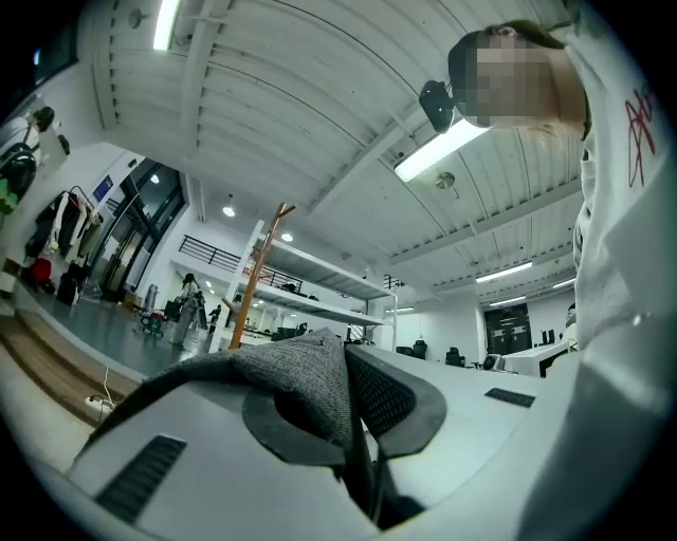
Prompt: From where this photo was taken, how far away is point (355, 278)? Round it. Tell me briefly.
Response: Roughly 1.9m.

Prompt: Which is nearer to the camera, would you say: the coat rack seen at (250, 288) or point (442, 255)? Tell me briefly.
Response: Pretty sure it's the coat rack seen at (250, 288).

Prompt: What's the camera depth reading for point (473, 237)? Round it. Tell me briefly.
Response: Its depth is about 2.1m.

Prompt: Where along the depth axis is point (395, 306), counting from the camera? Round it. Tell me briefly.
Response: Estimated at 2.2m.

Prompt: Estimate depth: point (433, 144). Round it. Tell me briefly.
Response: It's roughly 1.0m from the lens.

Prompt: How much distance separates the camera from point (459, 232)? Round it. Tell me briefly.
Response: About 2.2m from the camera.

Prompt: Quick sanity check: point (481, 237) more than 1m out from the camera?
Response: Yes

